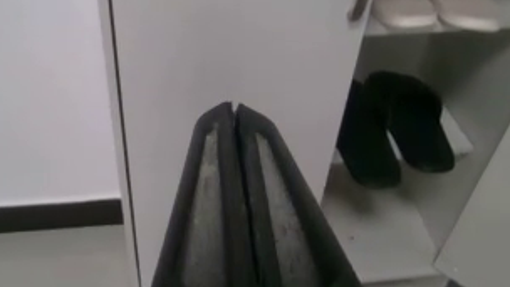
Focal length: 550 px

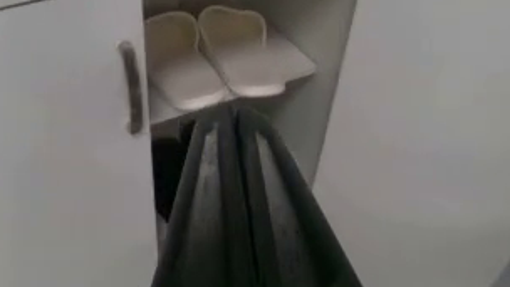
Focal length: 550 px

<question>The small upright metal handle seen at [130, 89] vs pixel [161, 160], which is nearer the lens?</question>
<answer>small upright metal handle seen at [130, 89]</answer>
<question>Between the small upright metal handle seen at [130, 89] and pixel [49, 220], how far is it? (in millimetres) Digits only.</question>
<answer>141</answer>
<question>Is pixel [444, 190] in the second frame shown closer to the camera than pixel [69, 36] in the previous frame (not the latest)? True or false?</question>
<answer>True.</answer>
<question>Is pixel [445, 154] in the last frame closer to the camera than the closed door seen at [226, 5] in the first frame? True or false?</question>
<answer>False.</answer>
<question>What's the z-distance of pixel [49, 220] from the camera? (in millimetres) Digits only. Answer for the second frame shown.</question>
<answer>458</answer>
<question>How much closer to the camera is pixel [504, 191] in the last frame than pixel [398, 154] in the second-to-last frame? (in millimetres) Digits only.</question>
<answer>174</answer>
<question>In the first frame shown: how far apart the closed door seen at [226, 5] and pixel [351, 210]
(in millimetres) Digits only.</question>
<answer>561</answer>
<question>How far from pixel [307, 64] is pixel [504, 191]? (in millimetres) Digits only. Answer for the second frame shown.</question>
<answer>240</answer>
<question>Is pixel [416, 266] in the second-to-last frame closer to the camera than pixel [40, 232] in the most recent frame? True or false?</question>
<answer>False.</answer>
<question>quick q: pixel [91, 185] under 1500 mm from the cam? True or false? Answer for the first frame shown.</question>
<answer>True.</answer>
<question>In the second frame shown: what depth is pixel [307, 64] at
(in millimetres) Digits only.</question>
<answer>633</answer>
